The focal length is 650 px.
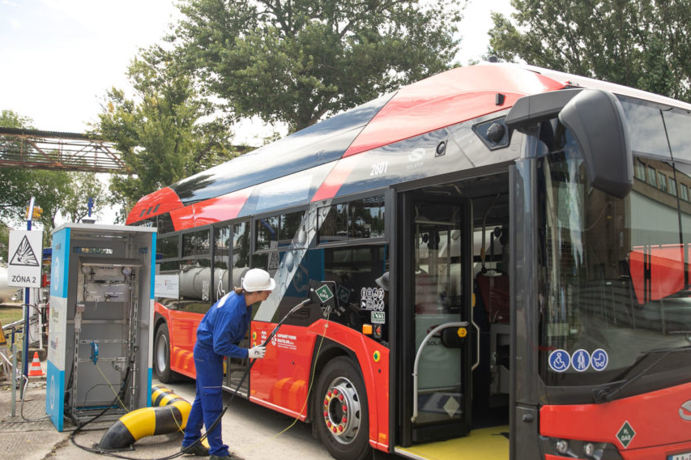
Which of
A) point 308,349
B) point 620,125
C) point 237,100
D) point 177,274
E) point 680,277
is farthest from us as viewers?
point 237,100

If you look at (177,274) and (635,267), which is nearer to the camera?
(635,267)

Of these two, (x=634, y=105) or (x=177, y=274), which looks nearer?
(x=634, y=105)

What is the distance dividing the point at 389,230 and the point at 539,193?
1719 mm

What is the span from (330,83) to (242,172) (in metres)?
14.3

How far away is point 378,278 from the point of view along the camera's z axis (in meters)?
5.66

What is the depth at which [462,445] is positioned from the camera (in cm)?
548

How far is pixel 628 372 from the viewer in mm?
4092

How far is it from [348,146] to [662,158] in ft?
10.5

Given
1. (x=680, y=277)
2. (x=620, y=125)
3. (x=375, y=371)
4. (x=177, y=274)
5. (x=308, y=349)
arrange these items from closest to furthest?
1. (x=620, y=125)
2. (x=680, y=277)
3. (x=375, y=371)
4. (x=308, y=349)
5. (x=177, y=274)

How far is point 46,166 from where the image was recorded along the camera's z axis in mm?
40419

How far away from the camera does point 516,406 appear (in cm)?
417

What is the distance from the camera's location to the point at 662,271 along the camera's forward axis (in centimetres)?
428

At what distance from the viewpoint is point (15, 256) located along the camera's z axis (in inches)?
338

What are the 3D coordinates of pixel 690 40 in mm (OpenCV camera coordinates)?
(12575, -6909, 23551)

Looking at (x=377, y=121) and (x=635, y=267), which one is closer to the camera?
(x=635, y=267)

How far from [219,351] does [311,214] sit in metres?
1.77

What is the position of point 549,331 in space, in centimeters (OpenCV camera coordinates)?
(130, 65, 406)

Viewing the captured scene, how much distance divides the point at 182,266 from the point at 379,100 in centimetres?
527

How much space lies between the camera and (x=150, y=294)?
8285mm

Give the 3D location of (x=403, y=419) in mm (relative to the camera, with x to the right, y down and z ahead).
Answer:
(487, 1597, 5380)

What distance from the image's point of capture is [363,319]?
5.82 meters

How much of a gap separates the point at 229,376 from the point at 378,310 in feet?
12.1
